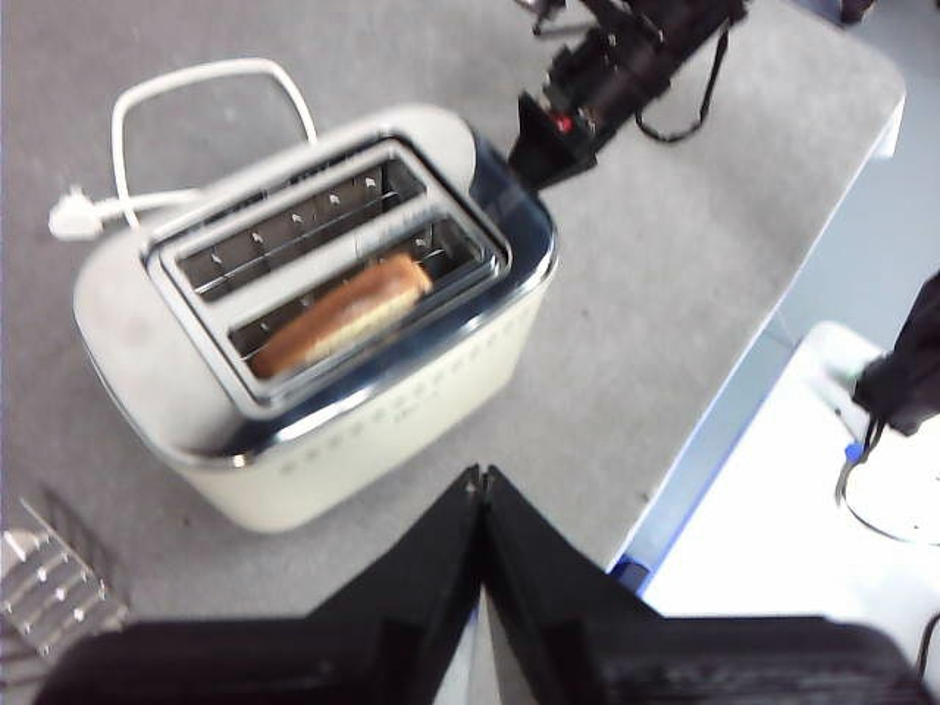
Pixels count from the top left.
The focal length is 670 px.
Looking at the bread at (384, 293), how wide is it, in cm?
Close to 2.6 cm.

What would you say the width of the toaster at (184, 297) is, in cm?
About 24.3 cm across.

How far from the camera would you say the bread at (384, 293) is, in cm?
Maybe 32.7 cm.

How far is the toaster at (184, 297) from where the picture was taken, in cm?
Somewhere near 33.7 cm.

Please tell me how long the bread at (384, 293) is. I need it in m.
0.096 m end to end.

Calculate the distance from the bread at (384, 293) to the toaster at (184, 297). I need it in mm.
Best guess: 102 mm.

